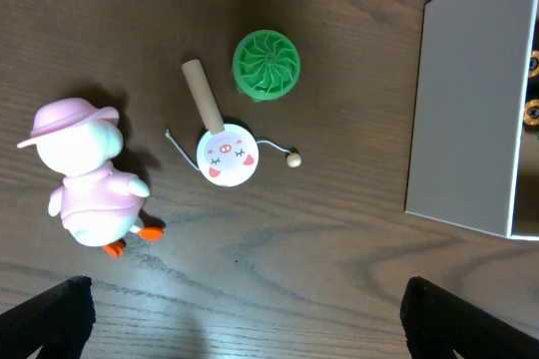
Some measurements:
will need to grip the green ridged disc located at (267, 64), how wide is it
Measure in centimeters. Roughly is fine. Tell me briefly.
5 cm wide.
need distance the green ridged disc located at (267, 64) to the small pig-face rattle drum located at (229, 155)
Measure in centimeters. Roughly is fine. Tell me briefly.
Close to 7 cm.
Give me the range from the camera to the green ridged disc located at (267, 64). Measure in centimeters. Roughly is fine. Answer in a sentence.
I'd estimate 24 cm.
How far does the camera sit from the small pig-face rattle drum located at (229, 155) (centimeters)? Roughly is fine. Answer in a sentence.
It's 26 cm away.
